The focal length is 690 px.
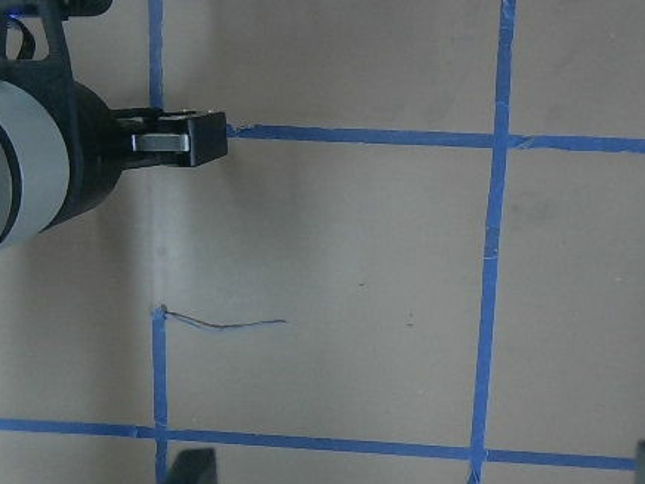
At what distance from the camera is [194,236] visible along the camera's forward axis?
517mm

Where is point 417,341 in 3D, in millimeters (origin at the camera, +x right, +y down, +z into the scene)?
(71, 74, 512)

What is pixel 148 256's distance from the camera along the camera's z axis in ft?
1.722

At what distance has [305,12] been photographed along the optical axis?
1.542 ft

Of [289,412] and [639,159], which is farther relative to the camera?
[289,412]

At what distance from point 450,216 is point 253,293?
6.17 inches

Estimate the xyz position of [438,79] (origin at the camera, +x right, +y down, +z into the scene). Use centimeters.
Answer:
(8.0, -11.3, 46.8)

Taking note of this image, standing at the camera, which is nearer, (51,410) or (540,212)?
(540,212)

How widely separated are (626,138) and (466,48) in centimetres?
12.7

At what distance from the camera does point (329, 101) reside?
481 millimetres

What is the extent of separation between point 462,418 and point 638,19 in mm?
311

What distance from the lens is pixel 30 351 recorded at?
555mm

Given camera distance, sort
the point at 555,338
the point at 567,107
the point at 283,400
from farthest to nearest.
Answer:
the point at 283,400
the point at 555,338
the point at 567,107

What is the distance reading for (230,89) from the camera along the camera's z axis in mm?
489

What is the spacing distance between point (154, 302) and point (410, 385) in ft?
0.665

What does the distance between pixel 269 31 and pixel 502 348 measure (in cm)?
28.3

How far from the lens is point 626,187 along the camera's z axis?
0.466 meters

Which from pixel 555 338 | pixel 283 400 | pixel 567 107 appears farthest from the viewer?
pixel 283 400

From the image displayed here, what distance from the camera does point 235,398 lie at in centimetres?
54.1

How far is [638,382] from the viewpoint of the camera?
49.6 centimetres

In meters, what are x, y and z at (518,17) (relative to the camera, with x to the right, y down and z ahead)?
(0.132, -0.152, 0.452)

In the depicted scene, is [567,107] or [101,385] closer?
[567,107]

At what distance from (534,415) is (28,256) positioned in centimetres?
39.9
